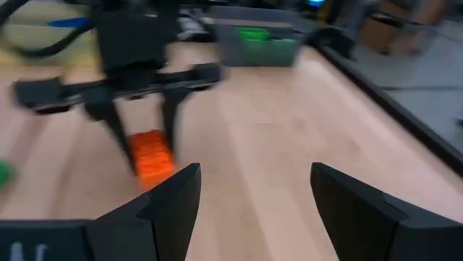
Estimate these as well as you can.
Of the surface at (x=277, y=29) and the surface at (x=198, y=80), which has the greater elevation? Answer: The surface at (x=198, y=80).
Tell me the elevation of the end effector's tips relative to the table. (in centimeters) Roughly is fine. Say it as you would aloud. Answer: Thirteen centimetres.
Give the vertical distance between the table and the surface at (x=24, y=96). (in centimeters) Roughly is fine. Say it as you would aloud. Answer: Ten centimetres.
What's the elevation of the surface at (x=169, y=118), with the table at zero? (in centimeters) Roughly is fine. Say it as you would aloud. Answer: Six centimetres.
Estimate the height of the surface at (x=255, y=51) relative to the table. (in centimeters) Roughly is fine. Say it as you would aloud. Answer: Three centimetres.
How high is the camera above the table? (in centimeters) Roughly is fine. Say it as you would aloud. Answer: Twenty-one centimetres.
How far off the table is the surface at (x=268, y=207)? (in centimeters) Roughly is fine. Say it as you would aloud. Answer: Zero centimetres.
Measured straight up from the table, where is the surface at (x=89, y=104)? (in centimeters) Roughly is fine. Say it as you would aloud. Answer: Nine centimetres.
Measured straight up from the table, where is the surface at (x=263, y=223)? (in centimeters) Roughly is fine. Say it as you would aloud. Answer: Zero centimetres.
